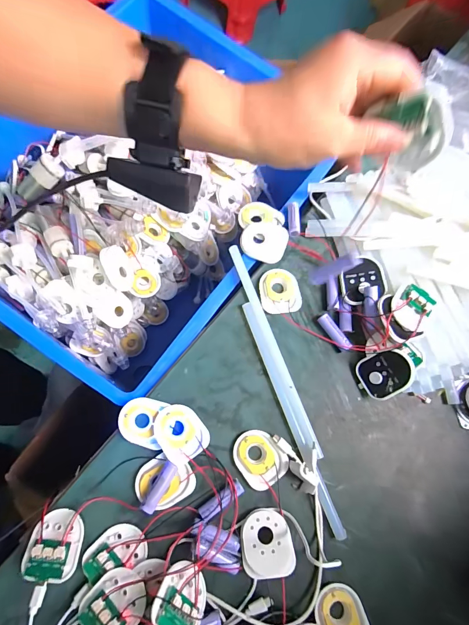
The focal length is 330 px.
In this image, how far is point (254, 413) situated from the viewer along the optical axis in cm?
36.3

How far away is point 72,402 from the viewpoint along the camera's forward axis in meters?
0.57

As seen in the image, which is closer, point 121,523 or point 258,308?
point 121,523

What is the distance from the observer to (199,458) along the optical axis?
0.33 meters

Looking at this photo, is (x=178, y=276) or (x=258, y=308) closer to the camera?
(x=258, y=308)

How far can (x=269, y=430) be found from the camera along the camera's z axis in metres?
0.36

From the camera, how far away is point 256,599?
0.29 metres

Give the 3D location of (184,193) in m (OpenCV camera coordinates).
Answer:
(-0.040, -0.090, 0.267)

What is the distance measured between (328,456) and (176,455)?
16.6 centimetres

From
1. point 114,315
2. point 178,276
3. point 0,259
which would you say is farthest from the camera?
point 178,276

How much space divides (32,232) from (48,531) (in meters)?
0.35

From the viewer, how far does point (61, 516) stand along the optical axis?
0.956ft

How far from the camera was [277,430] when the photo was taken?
0.36m

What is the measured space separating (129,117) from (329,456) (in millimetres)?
360

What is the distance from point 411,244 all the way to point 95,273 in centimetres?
40.0

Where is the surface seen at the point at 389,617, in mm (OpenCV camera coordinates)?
(151, 301, 307)

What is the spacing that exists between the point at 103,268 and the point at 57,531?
0.958ft

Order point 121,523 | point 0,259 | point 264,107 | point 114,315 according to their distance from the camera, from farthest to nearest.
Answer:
point 114,315 → point 0,259 → point 121,523 → point 264,107

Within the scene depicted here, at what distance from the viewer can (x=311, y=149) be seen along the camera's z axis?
22.6 centimetres

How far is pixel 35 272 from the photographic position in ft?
1.36

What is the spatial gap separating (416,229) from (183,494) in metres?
0.41

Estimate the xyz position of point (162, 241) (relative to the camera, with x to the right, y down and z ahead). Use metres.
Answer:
(-0.110, -0.103, 0.504)
